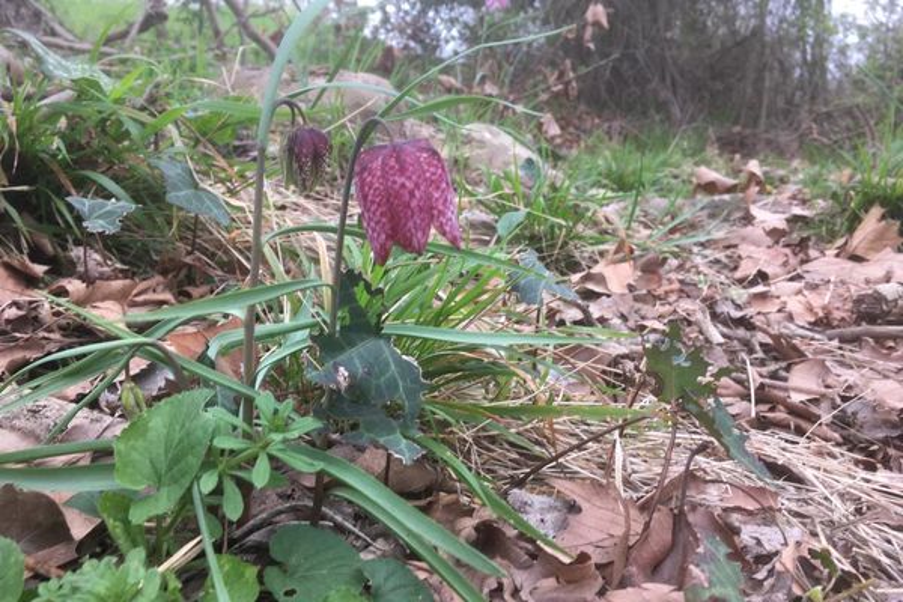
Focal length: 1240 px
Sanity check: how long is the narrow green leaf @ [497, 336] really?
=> 0.095 m
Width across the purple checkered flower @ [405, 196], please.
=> 0.037 m
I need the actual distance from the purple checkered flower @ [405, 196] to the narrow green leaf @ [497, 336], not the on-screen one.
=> 0.096 m
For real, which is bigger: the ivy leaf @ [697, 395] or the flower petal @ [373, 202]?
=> the ivy leaf
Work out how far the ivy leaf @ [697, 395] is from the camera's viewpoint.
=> 0.441 m
